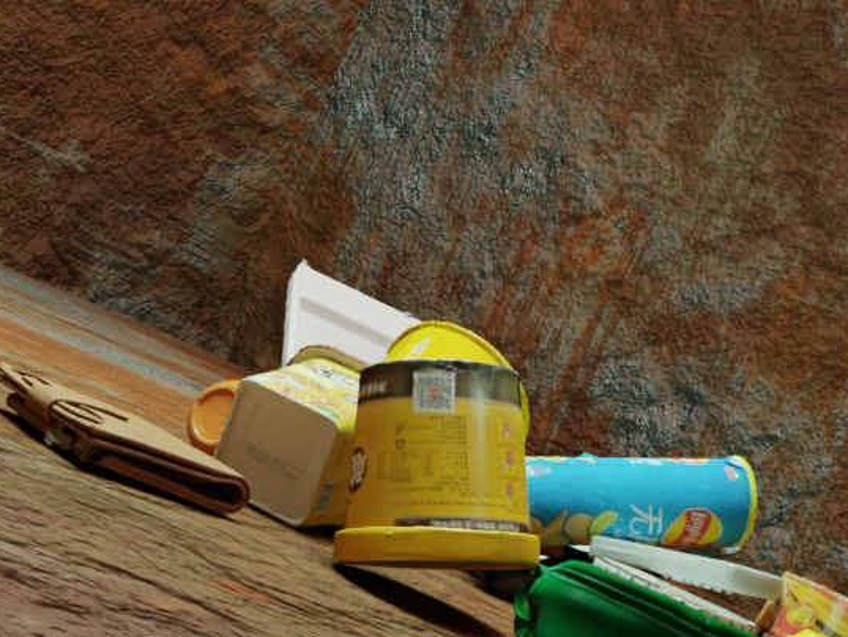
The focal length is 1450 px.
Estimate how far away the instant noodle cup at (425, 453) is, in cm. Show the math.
Opposite edges: (437, 360), (437, 568)
True size ≈ 12.1 cm
Apparent size = 568 - 360 = 208 px
Distance = focal length × true size / apparent size = 1450 × 12.1 / 208 = 84.4 cm
